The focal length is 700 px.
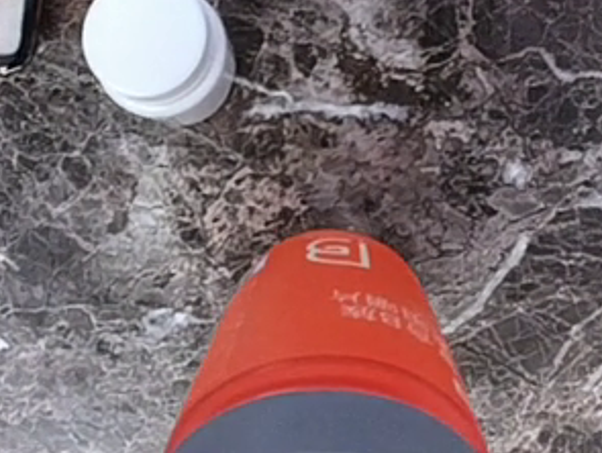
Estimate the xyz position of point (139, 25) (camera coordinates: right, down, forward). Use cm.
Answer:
(-3.5, -4.3, 14.5)

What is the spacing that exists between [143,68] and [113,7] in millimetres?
16

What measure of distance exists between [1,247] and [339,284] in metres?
0.12

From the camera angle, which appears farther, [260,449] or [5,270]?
[5,270]

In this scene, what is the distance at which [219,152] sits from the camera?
208 mm

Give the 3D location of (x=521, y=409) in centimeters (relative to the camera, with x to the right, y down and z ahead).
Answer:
(7.2, 6.1, 21.8)

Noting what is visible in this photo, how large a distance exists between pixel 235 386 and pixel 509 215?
0.452 ft

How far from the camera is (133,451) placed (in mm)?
215

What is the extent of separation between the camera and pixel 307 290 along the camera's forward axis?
0.14m

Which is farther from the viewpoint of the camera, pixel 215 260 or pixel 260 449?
pixel 215 260

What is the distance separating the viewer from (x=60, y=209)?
208mm

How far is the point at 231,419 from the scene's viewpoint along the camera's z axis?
0.09 meters

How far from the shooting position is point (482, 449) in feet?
0.30

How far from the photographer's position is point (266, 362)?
105 mm

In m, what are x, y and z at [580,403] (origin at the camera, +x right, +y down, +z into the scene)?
(0.093, 0.061, 0.219)

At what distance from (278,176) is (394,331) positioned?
103mm

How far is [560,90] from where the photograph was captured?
0.21 m

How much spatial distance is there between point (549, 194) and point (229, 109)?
104 millimetres

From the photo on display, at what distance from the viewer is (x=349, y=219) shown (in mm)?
211

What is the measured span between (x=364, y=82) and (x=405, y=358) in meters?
0.12

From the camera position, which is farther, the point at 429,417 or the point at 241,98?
the point at 241,98
